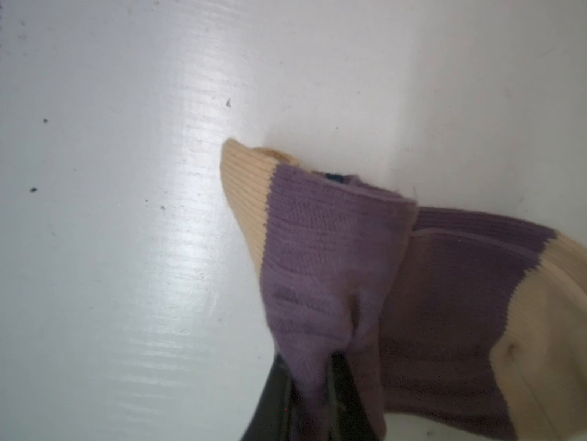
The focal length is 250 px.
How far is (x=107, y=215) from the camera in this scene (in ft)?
0.379

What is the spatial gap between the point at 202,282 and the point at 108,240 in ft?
0.148

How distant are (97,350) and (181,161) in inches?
3.64

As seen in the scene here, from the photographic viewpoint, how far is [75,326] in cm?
12.2

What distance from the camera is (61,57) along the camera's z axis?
10.8cm

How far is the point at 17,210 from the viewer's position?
116 millimetres

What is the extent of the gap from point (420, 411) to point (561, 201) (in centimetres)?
11.4

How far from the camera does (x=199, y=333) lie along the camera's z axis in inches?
4.77

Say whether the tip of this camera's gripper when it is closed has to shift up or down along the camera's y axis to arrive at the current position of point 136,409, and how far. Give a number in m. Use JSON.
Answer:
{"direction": "down", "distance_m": 0.037}

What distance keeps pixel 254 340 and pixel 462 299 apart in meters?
0.099

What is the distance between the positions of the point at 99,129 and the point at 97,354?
0.097 meters

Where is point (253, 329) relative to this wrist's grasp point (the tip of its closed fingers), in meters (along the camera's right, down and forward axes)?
(-0.023, 0.001, 0.025)

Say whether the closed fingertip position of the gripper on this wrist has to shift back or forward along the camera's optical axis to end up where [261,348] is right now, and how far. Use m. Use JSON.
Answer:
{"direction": "forward", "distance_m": 0.026}

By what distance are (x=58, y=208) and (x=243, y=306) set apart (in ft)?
0.298

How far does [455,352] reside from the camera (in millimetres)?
114

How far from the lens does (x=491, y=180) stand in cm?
10.9

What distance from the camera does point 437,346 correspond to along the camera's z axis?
0.375 ft

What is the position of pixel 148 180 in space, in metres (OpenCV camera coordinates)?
(-0.064, -0.017, 0.113)

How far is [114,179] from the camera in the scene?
11.3 centimetres

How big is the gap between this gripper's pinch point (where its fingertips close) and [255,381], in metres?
0.044

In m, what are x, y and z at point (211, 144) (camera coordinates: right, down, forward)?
(-0.036, -0.031, 0.111)

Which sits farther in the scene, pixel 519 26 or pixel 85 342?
pixel 85 342

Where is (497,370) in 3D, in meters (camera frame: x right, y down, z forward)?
(0.098, 0.067, 0.115)
